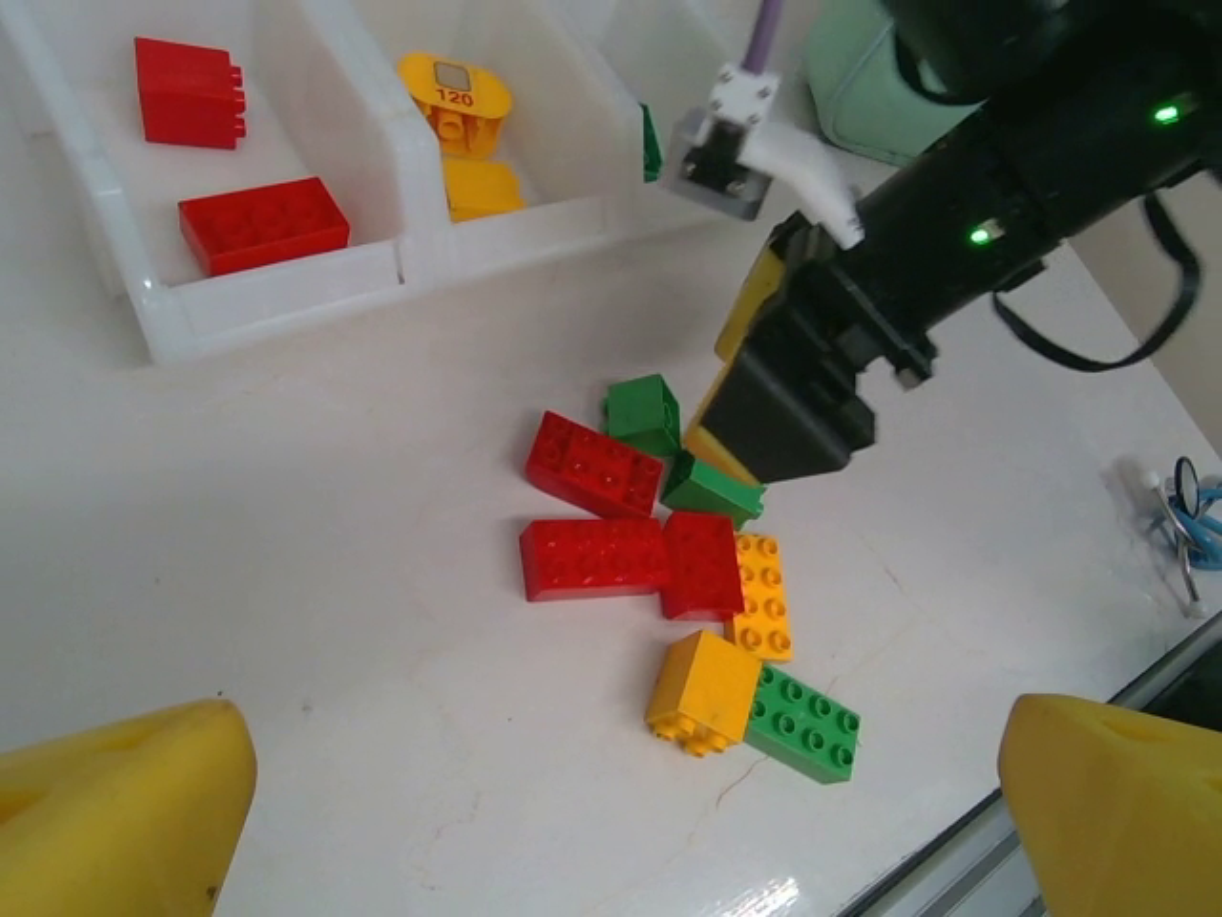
Query: How wide is the green brick near 799,726 where the fingers would close on it?
1: 6 centimetres 2: 3 centimetres
Result: 2
